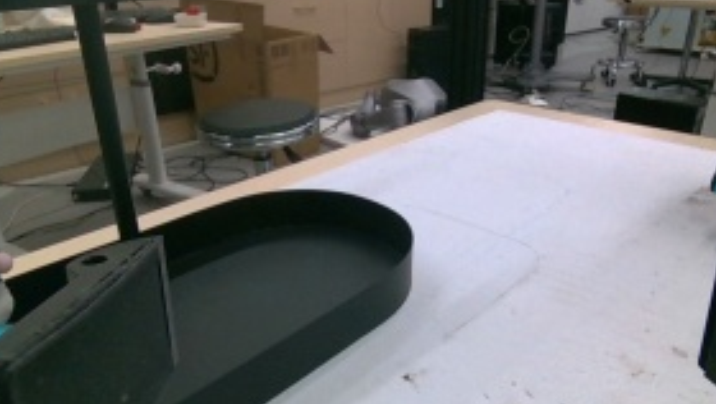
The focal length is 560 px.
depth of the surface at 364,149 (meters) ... 0.7
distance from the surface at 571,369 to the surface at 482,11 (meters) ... 1.4
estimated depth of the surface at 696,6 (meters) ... 1.8
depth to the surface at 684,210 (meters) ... 0.4
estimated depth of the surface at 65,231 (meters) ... 1.9
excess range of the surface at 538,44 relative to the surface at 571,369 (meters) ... 3.4
